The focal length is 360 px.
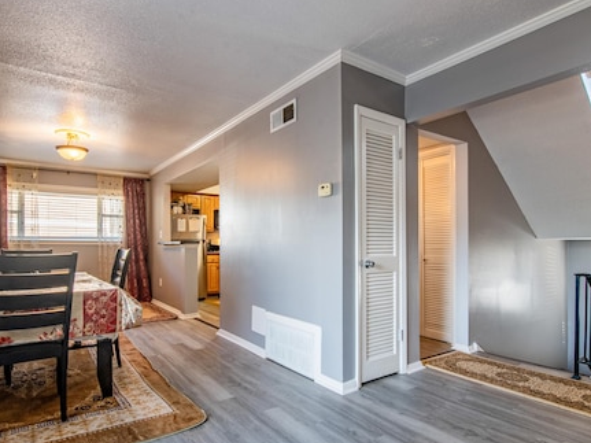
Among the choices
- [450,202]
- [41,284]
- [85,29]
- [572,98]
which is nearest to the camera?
[41,284]

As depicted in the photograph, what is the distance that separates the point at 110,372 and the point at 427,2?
3174 mm

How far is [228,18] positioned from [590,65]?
217 centimetres

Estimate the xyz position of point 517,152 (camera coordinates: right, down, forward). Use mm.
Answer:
(2315, -719, 4043)

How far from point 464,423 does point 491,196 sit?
2.75 metres

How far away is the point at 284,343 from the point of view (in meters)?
3.16

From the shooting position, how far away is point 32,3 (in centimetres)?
196

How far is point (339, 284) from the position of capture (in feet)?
8.90

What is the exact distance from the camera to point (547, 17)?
239 cm

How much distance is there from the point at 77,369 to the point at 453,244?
12.8 ft

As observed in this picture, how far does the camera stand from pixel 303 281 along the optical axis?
3.05 metres

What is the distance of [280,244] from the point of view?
10.9ft

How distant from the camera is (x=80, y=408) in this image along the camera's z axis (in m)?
2.23

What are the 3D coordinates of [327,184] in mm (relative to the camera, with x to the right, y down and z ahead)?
(228, -285, 2814)

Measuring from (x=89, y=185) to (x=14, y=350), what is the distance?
4.98 meters

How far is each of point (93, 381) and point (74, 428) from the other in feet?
2.53

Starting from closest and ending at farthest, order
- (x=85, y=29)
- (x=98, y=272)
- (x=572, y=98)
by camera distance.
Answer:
(x=85, y=29) < (x=572, y=98) < (x=98, y=272)

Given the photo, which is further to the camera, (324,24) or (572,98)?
(572,98)

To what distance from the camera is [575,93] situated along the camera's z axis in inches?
130

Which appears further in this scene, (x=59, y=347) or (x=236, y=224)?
(x=236, y=224)

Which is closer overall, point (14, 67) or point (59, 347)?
point (59, 347)

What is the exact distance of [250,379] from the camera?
9.43 ft

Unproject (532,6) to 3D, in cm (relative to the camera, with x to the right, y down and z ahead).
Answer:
(139, -128, 231)
